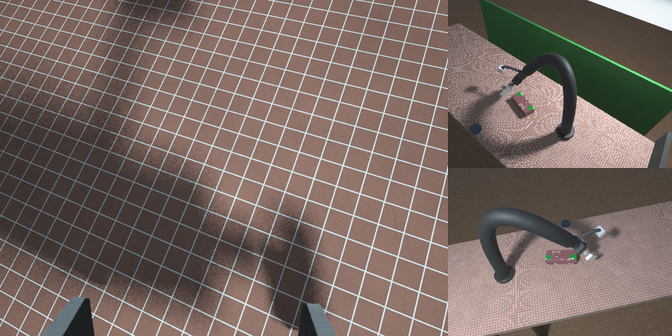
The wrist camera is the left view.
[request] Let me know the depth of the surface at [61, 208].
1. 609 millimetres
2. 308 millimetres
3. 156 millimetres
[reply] 3
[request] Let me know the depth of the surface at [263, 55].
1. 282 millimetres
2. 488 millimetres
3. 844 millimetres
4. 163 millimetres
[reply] 4
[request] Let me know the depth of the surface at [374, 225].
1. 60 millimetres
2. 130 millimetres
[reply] 2
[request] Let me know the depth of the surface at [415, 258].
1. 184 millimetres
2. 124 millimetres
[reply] 2
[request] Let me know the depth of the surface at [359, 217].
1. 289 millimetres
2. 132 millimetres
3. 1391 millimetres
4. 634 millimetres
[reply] 2
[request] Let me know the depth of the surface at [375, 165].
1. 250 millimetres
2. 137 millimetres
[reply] 2
